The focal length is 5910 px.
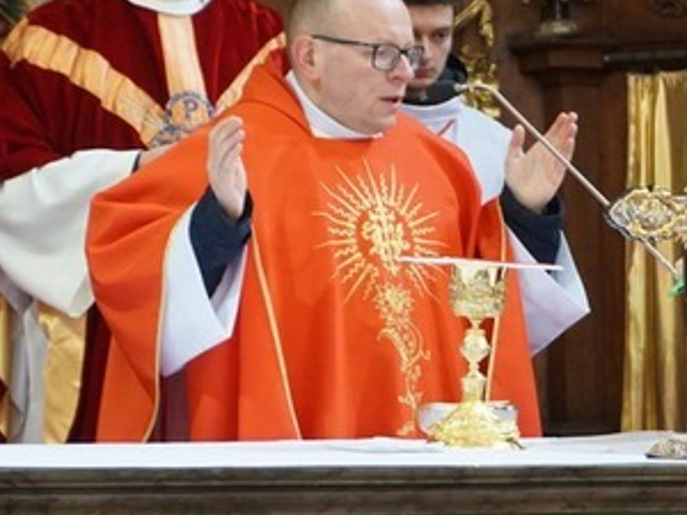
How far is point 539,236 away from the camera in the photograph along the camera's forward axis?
37.8 feet

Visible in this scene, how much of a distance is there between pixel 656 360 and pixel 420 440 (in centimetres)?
1206

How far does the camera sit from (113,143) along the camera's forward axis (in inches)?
522

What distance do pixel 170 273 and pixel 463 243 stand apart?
99 cm

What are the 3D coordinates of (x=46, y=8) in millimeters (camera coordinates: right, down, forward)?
(-681, -573, 13558)

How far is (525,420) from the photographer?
11.1 m

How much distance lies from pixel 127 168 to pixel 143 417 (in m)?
1.57

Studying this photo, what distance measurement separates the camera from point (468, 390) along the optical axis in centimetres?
938

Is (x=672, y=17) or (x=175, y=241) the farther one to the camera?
(x=672, y=17)

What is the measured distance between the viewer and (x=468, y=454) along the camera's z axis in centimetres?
864

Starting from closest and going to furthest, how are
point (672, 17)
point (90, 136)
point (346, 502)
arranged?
point (346, 502) → point (90, 136) → point (672, 17)

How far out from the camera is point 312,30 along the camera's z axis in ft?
36.6

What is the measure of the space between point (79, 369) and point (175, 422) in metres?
1.22

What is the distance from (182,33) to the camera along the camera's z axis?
13418 millimetres

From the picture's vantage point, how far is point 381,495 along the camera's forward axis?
8065 millimetres

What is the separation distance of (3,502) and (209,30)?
570 centimetres

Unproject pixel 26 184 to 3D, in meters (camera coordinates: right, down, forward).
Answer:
(-0.69, -0.16, 12.82)

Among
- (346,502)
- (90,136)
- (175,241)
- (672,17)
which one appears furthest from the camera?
(672,17)

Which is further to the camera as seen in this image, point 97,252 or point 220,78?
point 220,78

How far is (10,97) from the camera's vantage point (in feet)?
43.5

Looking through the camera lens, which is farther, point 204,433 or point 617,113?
point 617,113

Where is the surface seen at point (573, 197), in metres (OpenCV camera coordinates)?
(0.87, -0.23, 22.46)

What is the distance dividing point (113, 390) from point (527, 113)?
37.4 feet
